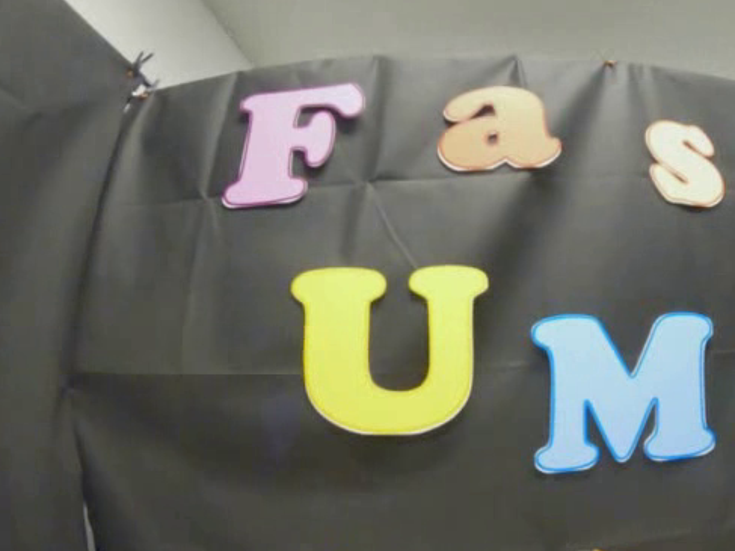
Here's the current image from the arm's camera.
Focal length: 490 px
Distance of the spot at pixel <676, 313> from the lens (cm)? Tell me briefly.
79.4 cm or so.

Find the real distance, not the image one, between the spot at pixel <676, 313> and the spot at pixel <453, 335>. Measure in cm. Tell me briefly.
roughly 44.9 cm

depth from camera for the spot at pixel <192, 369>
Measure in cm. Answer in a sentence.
The depth is 90.3 cm.

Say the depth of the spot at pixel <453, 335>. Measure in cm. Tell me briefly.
About 86.1 cm.

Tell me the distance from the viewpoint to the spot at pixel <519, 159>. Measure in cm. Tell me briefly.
Looks like 95.4 cm.

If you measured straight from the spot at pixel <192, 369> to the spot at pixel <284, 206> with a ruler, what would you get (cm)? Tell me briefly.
Roughly 41.7 cm.

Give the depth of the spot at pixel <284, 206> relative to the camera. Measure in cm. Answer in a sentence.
The camera is 100.2 cm from the spot at pixel <284, 206>.

